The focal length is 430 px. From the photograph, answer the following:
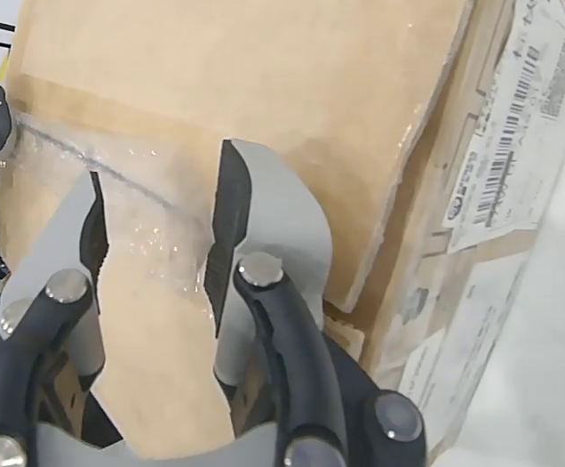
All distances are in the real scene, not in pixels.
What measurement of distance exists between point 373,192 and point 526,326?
171 millimetres

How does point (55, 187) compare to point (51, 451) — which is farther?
point (55, 187)

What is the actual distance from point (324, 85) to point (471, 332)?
0.440ft

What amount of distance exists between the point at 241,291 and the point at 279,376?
0.014 metres

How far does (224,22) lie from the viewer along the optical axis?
0.152 m

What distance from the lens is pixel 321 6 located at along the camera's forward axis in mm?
129

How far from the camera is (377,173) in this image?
12.3 centimetres

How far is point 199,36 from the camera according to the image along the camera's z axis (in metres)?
0.159

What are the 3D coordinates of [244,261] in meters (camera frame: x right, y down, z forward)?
(-0.007, 0.005, 0.079)

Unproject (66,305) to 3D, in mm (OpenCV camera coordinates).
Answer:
(-37, 13, 72)

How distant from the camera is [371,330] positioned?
0.440 feet

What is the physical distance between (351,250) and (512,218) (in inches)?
3.89

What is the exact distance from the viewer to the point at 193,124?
163 mm

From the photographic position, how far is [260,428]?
0.233 ft

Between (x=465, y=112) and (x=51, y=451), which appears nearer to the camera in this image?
(x=51, y=451)

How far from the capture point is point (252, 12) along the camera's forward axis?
0.144 metres

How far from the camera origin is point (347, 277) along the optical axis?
0.131m

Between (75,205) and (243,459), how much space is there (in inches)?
2.34

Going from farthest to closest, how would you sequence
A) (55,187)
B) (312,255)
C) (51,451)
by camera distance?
(55,187)
(312,255)
(51,451)

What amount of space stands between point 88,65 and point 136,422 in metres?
0.177

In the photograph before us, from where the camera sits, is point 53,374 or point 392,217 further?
point 392,217

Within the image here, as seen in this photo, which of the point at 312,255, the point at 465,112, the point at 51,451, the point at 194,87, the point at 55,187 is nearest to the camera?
the point at 51,451

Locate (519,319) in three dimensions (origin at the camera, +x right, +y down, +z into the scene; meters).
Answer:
(0.116, 0.042, 0.257)
